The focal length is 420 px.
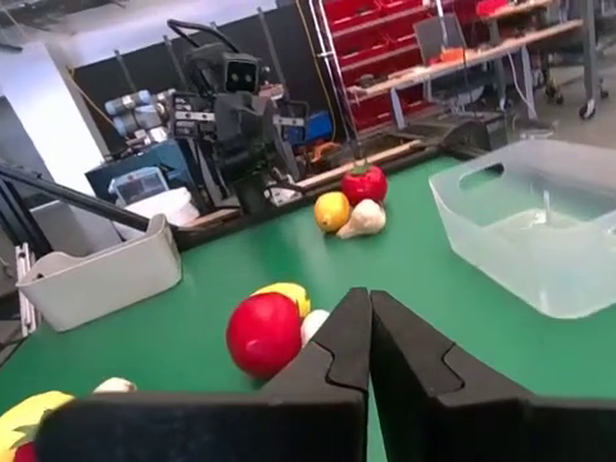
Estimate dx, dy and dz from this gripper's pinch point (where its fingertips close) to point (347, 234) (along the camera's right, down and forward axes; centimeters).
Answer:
(3.6, -1.5, 45.1)

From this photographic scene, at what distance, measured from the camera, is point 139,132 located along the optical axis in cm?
270.8

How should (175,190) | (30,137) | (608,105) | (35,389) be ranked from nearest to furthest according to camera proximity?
(35,389) → (175,190) → (608,105) → (30,137)

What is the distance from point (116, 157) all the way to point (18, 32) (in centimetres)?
239.8

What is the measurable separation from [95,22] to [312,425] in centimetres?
496.3

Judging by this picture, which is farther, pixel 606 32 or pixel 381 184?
pixel 606 32

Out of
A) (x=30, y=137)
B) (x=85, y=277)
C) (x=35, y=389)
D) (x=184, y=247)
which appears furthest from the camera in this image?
(x=30, y=137)

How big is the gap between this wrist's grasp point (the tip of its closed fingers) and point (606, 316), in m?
0.275

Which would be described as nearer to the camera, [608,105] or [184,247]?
[184,247]

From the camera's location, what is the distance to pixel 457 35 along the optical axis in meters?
3.682

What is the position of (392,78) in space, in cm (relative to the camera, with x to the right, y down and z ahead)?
(72.2, -129.9, 353.4)

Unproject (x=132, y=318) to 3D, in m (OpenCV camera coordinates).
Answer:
(-0.226, 0.114, 0.552)

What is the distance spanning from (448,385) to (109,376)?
45.9 centimetres

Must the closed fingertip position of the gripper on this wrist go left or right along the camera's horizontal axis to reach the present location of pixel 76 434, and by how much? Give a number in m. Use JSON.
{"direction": "left", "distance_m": 0.037}

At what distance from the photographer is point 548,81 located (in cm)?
401.8

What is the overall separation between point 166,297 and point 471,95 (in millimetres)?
3775

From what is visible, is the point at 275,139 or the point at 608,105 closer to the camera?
the point at 275,139

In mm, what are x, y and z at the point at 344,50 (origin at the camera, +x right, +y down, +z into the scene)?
(372, -1807, 4172)

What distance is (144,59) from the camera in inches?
166.20

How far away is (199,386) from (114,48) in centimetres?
461.2

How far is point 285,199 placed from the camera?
76.4 cm

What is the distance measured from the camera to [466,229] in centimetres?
38.5

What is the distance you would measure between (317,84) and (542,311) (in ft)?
14.362

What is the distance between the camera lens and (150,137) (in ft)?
8.769

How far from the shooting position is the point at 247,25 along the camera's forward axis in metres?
4.218

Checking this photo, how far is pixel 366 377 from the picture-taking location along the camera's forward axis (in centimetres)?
6.2

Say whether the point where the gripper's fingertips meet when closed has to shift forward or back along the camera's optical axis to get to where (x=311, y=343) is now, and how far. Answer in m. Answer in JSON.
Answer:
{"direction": "back", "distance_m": 0.035}
